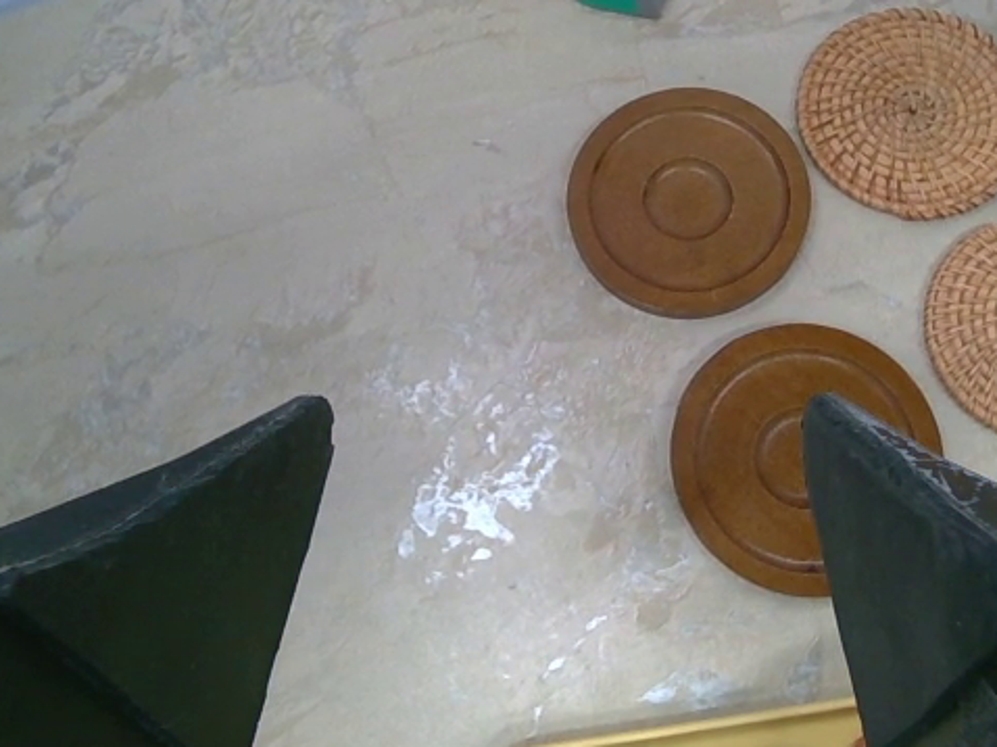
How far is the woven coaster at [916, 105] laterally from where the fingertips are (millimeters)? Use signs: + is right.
153

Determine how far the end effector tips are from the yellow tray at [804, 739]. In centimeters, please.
23

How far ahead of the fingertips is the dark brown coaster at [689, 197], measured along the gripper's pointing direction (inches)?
8

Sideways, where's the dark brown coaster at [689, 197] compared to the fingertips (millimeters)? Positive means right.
46

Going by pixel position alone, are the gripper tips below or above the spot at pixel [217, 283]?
below

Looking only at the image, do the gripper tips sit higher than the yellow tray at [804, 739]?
yes

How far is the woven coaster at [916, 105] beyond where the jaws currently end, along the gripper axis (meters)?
0.23

